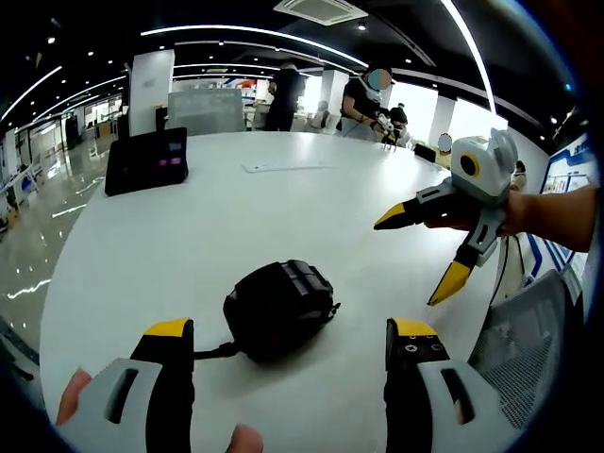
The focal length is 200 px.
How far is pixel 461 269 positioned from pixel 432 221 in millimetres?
69

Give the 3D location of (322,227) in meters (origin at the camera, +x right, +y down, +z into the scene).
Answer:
(0.044, -0.005, 0.346)

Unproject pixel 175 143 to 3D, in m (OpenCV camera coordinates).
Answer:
(-0.299, -0.213, 0.394)

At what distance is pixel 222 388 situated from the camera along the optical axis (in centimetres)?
12.4

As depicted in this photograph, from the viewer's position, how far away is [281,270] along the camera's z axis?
0.440 ft

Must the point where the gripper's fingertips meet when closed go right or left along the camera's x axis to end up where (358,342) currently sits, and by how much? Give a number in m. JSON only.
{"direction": "right", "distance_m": 0.061}

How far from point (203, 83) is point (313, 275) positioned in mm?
6828

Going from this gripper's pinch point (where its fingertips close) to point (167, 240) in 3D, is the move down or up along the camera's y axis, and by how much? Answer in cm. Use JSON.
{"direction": "up", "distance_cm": 4.4}

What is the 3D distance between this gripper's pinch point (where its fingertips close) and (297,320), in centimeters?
1.0

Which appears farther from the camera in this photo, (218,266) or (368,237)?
(368,237)

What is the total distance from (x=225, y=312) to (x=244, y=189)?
328 millimetres

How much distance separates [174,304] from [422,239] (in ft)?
1.46

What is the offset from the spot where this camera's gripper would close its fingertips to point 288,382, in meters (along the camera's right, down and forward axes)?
(-0.011, 0.076, 0.024)

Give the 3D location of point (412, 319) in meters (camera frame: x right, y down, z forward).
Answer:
(0.147, 0.113, 0.205)

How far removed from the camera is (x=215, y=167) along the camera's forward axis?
51.3 centimetres

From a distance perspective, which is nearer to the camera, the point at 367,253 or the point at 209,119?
the point at 367,253

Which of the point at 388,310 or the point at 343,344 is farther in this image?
the point at 388,310

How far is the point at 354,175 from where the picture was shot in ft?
2.02

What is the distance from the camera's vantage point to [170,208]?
0.33 metres

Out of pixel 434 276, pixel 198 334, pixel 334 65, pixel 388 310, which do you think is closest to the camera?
pixel 198 334

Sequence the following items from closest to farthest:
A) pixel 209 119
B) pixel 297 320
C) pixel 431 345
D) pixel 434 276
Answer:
pixel 431 345
pixel 297 320
pixel 434 276
pixel 209 119

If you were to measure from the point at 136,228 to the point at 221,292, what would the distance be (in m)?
0.21

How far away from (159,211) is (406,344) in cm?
40.4

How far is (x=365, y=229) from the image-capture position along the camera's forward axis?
1.178 feet

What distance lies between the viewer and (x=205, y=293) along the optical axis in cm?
20.3

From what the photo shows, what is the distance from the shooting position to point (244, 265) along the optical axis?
0.25 m

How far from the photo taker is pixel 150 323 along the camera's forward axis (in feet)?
0.51
